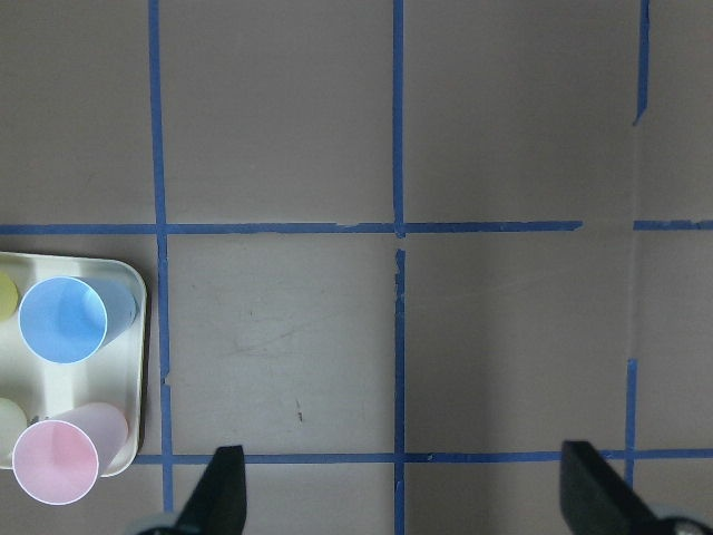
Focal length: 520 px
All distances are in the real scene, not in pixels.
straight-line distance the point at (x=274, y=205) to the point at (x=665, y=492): 50.9 cm
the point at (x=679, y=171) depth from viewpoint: 52.0 cm
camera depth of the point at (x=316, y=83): 51.0 cm
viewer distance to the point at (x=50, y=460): 48.2 cm
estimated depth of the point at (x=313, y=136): 51.4 cm
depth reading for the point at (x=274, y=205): 51.9 cm
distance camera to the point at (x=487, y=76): 51.0 cm
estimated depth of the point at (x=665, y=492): 54.6 cm
